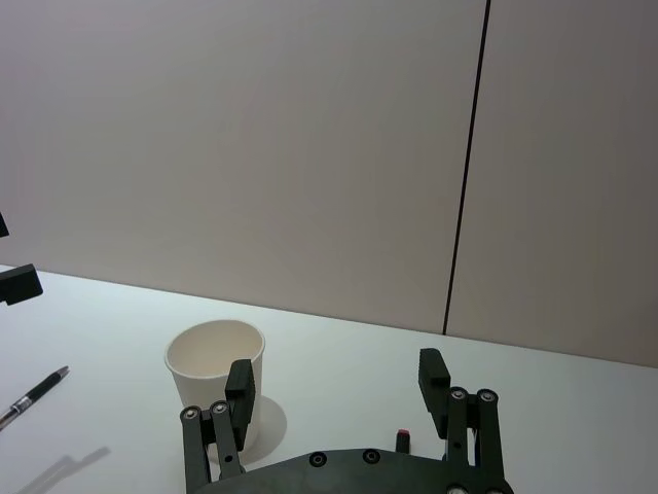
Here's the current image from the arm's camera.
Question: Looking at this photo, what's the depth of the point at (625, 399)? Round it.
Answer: Depth: 47 cm.

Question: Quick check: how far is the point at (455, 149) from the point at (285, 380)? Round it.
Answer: Somewhere around 34 cm.

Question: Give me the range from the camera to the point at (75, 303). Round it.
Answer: 65 cm, roughly.

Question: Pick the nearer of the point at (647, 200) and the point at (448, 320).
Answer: I'd say the point at (647, 200).

